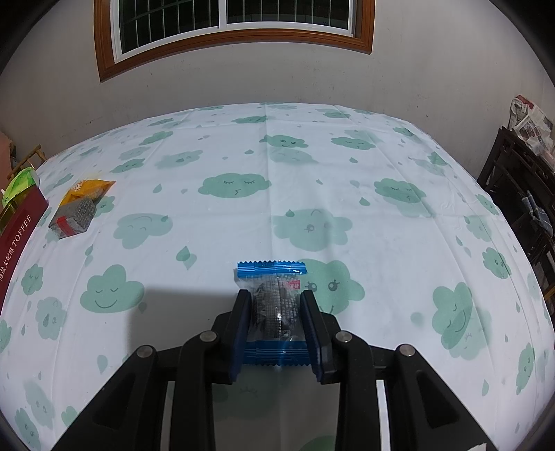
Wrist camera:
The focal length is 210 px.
**Question:** Is pixel column 210, row 185 or is pixel column 261, row 239 the farther one from the camera?
a) pixel column 261, row 239 b) pixel column 210, row 185
**Answer:** b)

**Question:** how much farther is pixel column 176, row 163 compared to pixel column 412, row 240
a) 8.1 cm b) 13.1 cm c) 21.1 cm d) 5.0 cm
**Answer:** a)

**Question:** Of the two, pixel column 432, row 294 and pixel column 333, row 111, which one is farther back?
a) pixel column 432, row 294 b) pixel column 333, row 111
**Answer:** b)

**Question:** what's the real distance pixel column 210, row 185 to pixel column 412, row 240
a) 41.0 cm b) 20.3 cm
**Answer:** b)

**Question:** pixel column 116, row 234 further than 40 cm from cam
a) No b) Yes
**Answer:** a)

**Question:** Please determine how far apart pixel column 333, row 111 and pixel column 176, row 163 are.
a) 21.6 cm b) 36.0 cm c) 12.9 cm d) 7.7 cm
**Answer:** b)

